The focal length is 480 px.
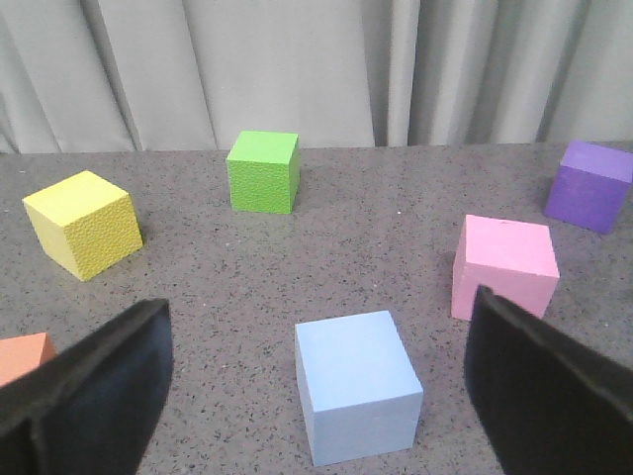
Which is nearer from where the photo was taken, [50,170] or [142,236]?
[142,236]

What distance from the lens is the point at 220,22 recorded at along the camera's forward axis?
528 millimetres

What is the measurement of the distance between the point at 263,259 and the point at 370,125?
248 millimetres

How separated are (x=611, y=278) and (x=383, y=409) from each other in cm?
27.0

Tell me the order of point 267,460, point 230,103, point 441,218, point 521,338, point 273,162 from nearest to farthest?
point 521,338 → point 267,460 → point 273,162 → point 441,218 → point 230,103

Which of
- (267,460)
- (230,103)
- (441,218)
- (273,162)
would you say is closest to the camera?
(267,460)

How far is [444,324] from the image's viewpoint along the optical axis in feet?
1.236

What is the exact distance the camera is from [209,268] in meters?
0.426

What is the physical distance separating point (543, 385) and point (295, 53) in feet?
1.663

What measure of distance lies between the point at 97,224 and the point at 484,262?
30.4 centimetres

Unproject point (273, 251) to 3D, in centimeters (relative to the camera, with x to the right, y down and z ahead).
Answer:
(-4.0, 3.3, 44.4)

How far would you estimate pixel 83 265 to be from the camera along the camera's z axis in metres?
0.405

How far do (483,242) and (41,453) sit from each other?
0.340 m

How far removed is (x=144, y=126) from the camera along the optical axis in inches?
22.30

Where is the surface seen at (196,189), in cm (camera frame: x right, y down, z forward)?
(-13.1, -2.8, 52.6)

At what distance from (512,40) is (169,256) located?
0.462 meters

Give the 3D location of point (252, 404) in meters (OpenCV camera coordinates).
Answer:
(-0.043, 0.125, 0.322)

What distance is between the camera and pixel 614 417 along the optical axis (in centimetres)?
6.5

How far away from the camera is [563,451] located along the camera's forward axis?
0.074 meters

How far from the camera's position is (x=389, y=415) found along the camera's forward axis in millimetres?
270

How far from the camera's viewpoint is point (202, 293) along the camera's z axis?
40.2cm

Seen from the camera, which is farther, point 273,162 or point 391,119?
point 391,119

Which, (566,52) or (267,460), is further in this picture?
(566,52)
